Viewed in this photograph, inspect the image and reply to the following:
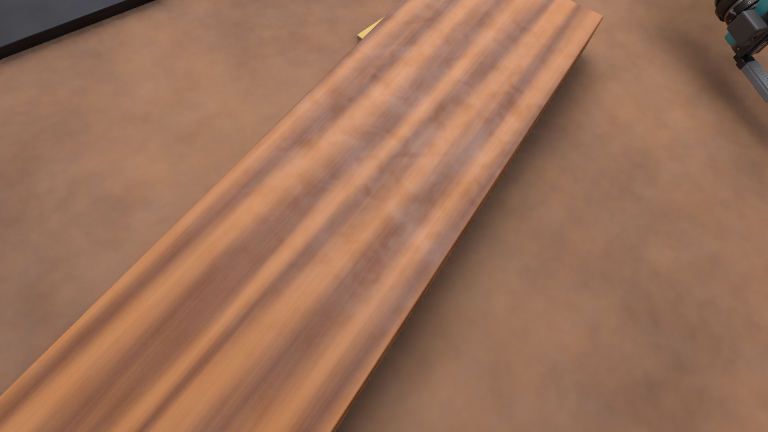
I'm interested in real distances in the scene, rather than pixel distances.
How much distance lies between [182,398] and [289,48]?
0.487 meters

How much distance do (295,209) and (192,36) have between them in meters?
0.358

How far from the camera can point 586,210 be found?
2.052 ft

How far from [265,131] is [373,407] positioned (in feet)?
1.175

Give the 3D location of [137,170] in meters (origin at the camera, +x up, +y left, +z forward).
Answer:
(0.054, 0.292, 0.593)

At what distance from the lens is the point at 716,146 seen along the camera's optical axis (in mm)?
697

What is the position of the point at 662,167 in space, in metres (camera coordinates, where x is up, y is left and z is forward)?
(0.065, -0.373, 0.670)

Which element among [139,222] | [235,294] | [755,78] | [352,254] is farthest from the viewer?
[755,78]

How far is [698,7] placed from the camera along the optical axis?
2.759ft

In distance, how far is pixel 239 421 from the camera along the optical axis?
1.360ft

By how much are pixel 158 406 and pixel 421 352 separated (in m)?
0.251

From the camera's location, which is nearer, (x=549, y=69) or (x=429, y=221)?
(x=429, y=221)

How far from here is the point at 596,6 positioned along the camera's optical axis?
817 mm

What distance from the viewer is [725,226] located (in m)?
0.634

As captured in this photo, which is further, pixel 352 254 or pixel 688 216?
pixel 688 216

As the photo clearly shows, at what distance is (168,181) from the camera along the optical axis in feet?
1.934

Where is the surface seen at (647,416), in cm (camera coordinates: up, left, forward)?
(-20.5, -27.0, 51.2)

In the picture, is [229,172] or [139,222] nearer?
[229,172]

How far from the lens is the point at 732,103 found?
740mm

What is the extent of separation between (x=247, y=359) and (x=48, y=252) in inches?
10.72

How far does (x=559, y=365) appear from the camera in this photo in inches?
20.83

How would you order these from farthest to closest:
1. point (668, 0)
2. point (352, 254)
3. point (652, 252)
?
point (668, 0) → point (652, 252) → point (352, 254)

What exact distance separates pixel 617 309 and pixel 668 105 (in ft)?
1.129
